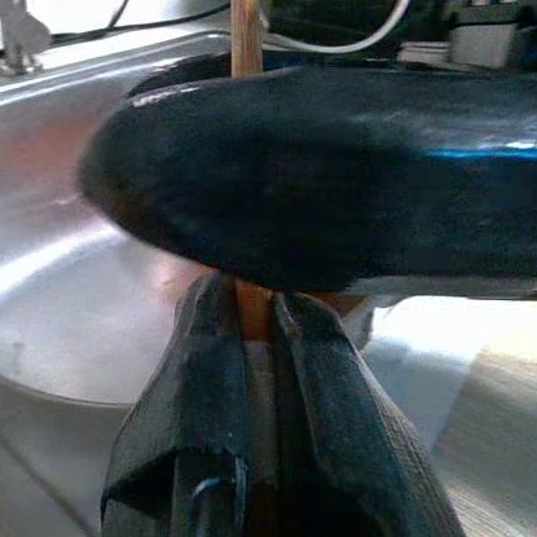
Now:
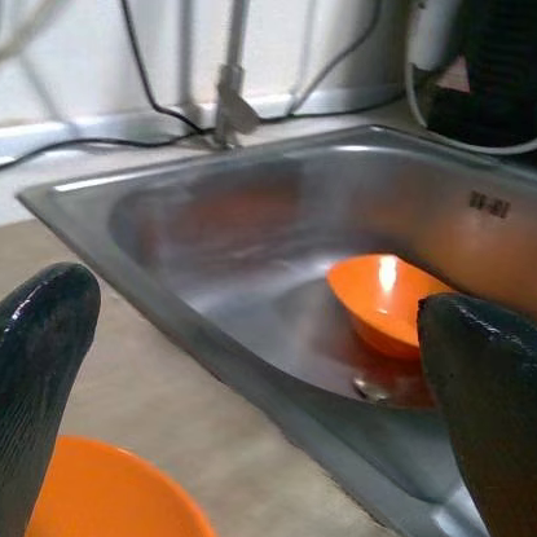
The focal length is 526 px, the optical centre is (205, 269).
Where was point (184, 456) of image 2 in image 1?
out of view
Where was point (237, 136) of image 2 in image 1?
[36, 57]
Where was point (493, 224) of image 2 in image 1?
hidden
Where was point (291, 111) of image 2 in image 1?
[113, 23]
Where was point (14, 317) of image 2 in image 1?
on the gripper
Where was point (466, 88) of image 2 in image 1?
out of view
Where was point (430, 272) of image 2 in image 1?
hidden
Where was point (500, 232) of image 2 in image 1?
hidden
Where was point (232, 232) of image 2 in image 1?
[46, 175]
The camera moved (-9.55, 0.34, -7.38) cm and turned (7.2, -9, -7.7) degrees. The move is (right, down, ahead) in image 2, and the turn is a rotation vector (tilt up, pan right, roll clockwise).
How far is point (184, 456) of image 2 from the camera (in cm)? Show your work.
Same point in image 1: out of view, so can't triangulate
Estimated depth ≈ 23.5 cm
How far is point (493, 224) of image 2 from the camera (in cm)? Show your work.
Same point in image 1: hidden, so can't triangulate
Estimated depth ≈ 62.1 cm
